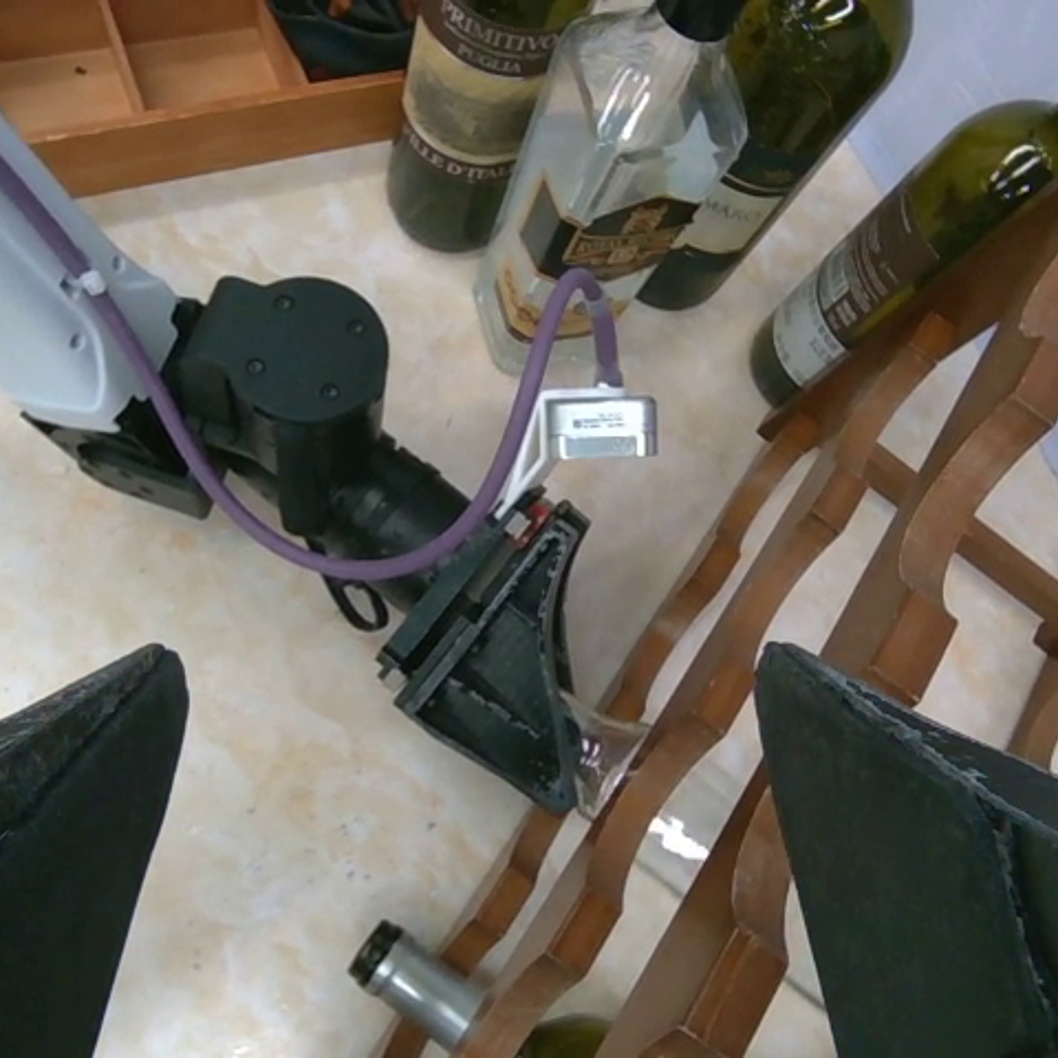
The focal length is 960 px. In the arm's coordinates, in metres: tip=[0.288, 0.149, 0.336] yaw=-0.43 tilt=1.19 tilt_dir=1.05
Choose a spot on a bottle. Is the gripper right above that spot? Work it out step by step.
Bottle: at (1019, 144)
Spot straight below the gripper: (316, 785)
Gap right in the image ≈ 0.246 m
Gap up in the image ≈ 0.239 m
Image right, in the arm's axes = (cos(yaw), sin(yaw)) = (cos(-0.43), sin(-0.43)) = (0.909, -0.417)
Image up, in the arm's axes = (-sin(yaw), cos(yaw)) = (0.417, 0.909)
Move = gap right · image right + gap up · image up = 0.246 · (0.909, -0.417) + 0.239 · (0.417, 0.909) = (0.323, 0.115) m
Goal = tip + move = (0.288, 0.149) + (0.323, 0.115) = (0.611, 0.264) m
Distance to move = √(0.323² + 0.115²) = 0.343 m
Lined up (within 0.02 m)? 0.343 ≥ 0.02, so no
